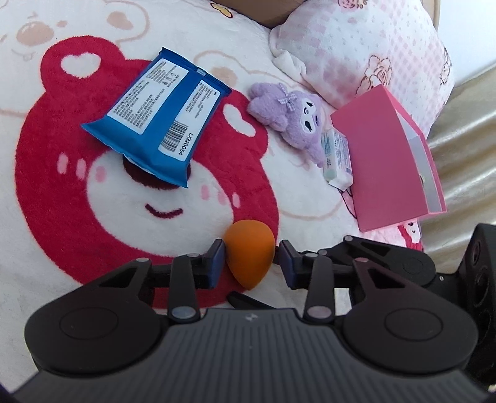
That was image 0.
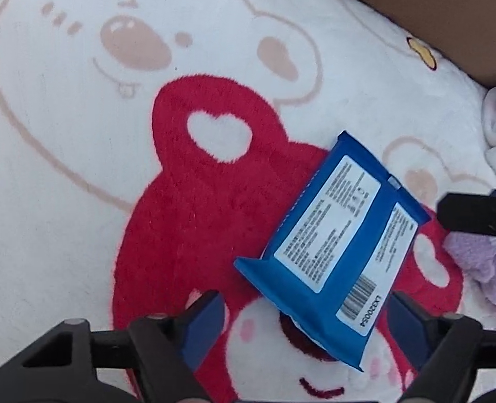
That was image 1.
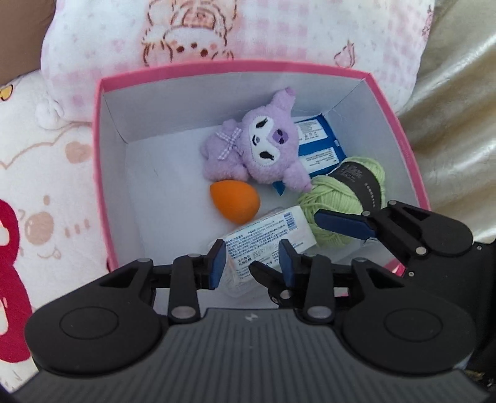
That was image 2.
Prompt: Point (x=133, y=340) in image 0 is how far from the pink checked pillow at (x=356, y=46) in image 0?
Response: approximately 423 millimetres

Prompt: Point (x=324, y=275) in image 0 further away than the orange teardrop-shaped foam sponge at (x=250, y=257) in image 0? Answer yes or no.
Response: no

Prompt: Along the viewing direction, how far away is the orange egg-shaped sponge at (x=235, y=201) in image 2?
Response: approximately 211 millimetres

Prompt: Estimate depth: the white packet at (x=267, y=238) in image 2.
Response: approximately 182 millimetres

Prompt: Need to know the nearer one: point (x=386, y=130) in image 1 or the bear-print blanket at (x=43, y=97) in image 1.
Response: the bear-print blanket at (x=43, y=97) in image 1

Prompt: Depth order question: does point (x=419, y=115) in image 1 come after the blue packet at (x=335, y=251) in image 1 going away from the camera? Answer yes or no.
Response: yes

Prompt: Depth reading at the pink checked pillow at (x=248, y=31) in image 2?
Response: approximately 197 millimetres

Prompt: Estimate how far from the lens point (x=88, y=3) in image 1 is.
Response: approximately 194 millimetres

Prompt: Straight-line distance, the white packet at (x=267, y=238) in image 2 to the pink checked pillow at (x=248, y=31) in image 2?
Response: approximately 205 millimetres

